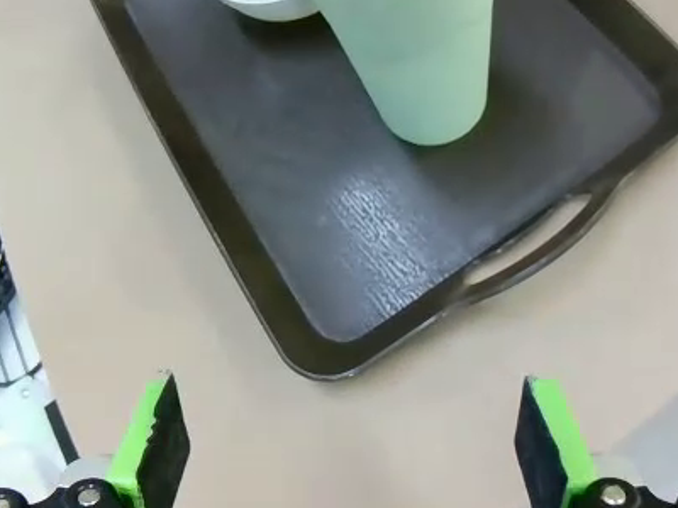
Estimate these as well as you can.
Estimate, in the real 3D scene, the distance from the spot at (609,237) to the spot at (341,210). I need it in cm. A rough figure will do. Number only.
15
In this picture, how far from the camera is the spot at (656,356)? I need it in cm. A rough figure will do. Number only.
30
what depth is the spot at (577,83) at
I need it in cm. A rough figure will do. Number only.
34
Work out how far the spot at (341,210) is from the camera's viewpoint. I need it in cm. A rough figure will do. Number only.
36
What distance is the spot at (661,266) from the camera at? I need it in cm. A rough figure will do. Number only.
31
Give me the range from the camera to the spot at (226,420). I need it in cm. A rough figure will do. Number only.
35
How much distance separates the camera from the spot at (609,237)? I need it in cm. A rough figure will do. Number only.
32
